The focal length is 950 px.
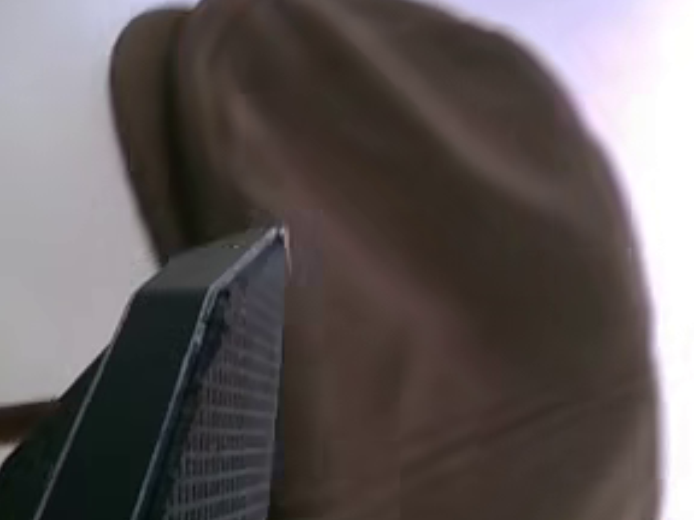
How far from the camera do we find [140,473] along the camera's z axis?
0.208 feet

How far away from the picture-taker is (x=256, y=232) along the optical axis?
3.83 inches

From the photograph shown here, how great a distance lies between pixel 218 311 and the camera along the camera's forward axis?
0.08 meters

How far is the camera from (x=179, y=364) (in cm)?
7.1

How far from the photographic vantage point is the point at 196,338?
0.242 feet

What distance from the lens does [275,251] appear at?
10.1cm

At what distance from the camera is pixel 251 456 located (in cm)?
8.4

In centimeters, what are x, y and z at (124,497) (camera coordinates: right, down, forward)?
(-1.4, 1.5, 6.2)

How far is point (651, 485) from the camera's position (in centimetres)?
19.3

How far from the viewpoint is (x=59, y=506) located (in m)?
0.06

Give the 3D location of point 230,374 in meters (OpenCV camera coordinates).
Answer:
(-0.009, 0.009, 0.078)
